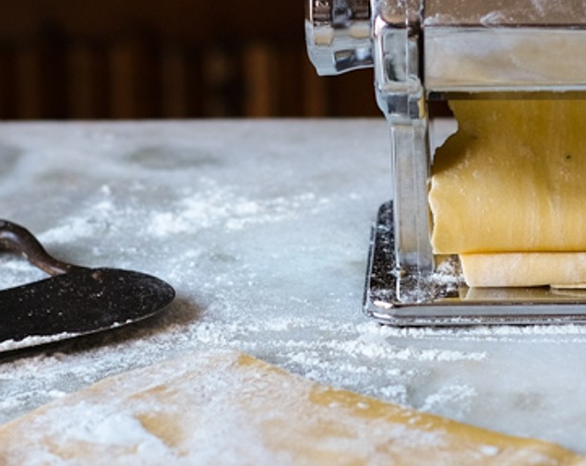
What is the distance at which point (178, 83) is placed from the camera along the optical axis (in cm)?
219

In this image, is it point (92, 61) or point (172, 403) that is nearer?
point (172, 403)

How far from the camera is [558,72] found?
595mm

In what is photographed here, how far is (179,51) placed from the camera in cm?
219

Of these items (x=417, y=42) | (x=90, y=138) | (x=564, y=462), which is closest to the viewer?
(x=564, y=462)

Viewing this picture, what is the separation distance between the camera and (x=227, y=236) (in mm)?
784

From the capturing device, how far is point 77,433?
1.78 ft

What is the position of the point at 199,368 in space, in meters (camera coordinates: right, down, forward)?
(-0.04, 0.06, 0.59)

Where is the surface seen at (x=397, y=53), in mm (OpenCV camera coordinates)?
(44, -77, 604)

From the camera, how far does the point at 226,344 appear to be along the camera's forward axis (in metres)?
0.64

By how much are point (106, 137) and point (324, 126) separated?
0.49 feet

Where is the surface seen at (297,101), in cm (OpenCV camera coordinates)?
(1, -20, 220)

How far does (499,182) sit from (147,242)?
0.22 meters

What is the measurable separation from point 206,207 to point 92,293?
0.18 metres

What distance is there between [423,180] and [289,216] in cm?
17

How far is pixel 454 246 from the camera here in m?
0.65

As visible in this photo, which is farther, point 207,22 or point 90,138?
point 207,22

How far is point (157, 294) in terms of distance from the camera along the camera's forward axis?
26.3 inches

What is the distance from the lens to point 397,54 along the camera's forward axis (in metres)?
0.60

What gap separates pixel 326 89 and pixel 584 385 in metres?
1.66

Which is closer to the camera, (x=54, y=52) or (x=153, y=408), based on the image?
(x=153, y=408)

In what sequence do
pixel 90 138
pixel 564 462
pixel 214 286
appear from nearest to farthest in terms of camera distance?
1. pixel 564 462
2. pixel 214 286
3. pixel 90 138

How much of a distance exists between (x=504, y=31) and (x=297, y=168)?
1.09 feet
